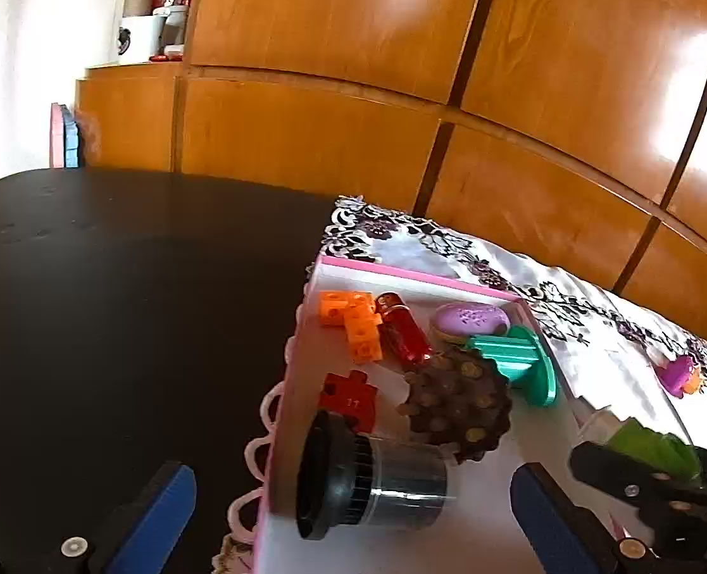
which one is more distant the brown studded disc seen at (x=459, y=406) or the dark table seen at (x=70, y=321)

dark table

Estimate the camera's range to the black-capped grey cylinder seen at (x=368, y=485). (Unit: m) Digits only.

0.136

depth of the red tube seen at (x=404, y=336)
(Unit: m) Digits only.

0.262

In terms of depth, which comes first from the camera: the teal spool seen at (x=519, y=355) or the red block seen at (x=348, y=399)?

red block

